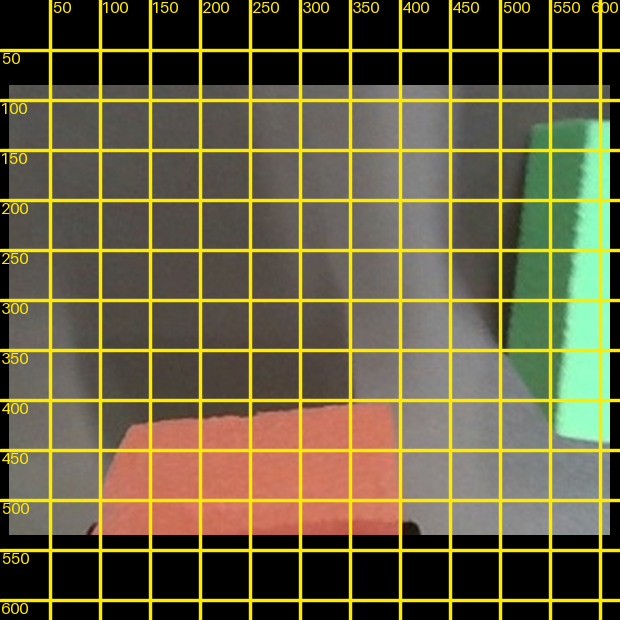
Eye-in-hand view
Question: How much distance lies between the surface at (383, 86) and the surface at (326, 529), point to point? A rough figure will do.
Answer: ~12 centimeters

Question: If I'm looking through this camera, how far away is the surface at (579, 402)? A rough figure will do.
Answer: ~16 centimeters

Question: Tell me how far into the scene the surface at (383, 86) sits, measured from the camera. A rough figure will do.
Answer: ~21 centimeters

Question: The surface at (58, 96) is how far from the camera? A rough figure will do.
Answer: ~22 centimeters

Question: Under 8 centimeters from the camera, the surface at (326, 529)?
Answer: no

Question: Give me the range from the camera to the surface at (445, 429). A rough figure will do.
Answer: ~22 centimeters

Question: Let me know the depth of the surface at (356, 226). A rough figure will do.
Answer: ~21 centimeters

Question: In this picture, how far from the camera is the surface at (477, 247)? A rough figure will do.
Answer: ~21 centimeters

